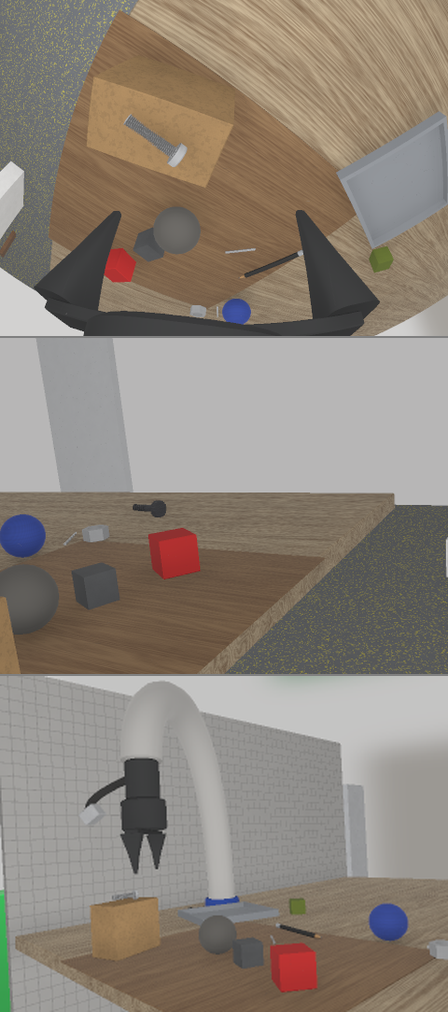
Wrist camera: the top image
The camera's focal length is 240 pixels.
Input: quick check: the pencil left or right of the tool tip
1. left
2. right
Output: 2
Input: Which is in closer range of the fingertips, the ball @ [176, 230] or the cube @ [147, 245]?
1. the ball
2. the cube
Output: 1
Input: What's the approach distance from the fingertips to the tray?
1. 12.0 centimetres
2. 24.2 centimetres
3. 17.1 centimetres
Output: 1
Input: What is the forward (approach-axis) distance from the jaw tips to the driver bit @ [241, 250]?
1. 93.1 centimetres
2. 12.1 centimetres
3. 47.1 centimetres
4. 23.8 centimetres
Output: 2
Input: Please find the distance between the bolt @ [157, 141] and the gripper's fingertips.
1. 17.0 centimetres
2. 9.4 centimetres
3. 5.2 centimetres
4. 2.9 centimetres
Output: 3
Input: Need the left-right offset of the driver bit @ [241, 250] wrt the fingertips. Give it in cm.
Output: 1.7 centimetres to the right
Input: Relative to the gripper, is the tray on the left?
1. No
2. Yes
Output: 1
